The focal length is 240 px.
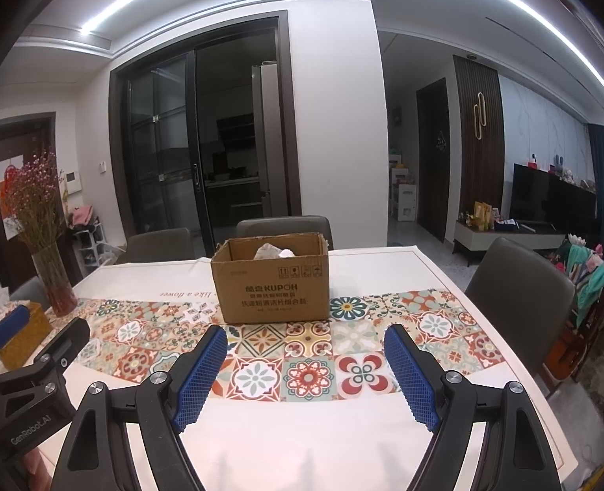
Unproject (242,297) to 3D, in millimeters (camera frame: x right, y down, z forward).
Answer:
(-122, 104, 475)

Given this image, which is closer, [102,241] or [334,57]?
[334,57]

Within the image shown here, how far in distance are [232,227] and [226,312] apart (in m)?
3.364

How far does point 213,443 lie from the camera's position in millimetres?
241

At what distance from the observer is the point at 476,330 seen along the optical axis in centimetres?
39.8

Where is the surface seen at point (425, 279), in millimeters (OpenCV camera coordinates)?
(351, 92, 622)

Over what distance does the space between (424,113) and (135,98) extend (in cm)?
349.7

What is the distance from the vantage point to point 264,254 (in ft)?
1.840

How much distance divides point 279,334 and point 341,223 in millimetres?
1253

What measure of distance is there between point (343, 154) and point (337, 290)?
1.118 metres

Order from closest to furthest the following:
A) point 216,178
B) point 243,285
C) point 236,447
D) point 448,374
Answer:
1. point 448,374
2. point 236,447
3. point 243,285
4. point 216,178

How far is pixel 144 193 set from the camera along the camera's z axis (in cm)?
172.7

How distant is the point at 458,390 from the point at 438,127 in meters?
3.391

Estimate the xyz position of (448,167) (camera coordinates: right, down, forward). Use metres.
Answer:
(1.750, -0.971, 2.445)

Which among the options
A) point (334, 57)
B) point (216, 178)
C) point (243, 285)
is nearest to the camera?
point (243, 285)

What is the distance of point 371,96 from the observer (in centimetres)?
131.2

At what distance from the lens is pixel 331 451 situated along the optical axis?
23.1 cm

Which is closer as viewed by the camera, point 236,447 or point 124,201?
point 236,447

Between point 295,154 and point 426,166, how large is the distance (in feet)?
8.177

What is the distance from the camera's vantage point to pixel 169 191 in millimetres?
1715

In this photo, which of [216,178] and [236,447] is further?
[216,178]

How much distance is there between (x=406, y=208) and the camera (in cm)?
353.1

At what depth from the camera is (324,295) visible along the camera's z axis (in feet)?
1.558
